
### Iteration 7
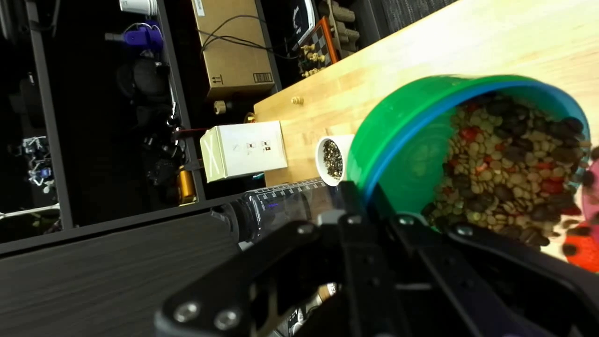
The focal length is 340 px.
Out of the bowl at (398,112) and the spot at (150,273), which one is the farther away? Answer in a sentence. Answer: My answer is the spot at (150,273).
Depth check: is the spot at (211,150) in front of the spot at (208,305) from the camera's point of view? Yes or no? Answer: No.
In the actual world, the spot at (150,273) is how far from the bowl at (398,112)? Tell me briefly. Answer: About 1.092 meters apart.

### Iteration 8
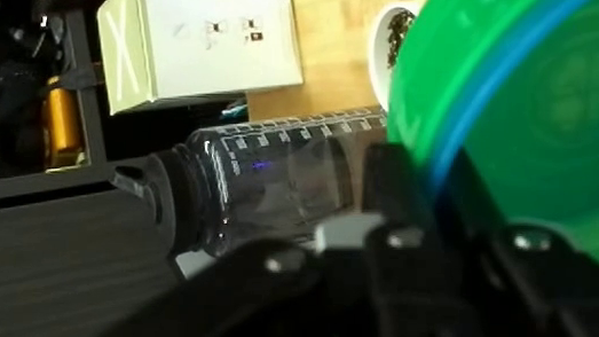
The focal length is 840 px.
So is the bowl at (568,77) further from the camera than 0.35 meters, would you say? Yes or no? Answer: No.
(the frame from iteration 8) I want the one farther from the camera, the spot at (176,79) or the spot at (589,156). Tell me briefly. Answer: Probably the spot at (176,79).
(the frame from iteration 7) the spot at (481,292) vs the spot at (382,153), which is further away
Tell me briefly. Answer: The spot at (382,153).
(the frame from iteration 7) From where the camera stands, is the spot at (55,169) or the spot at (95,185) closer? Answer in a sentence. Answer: The spot at (55,169) is the nearer one.
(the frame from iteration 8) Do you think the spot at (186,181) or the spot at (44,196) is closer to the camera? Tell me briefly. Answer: Going with the spot at (186,181).
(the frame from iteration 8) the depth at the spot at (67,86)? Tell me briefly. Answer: 1.209 meters.
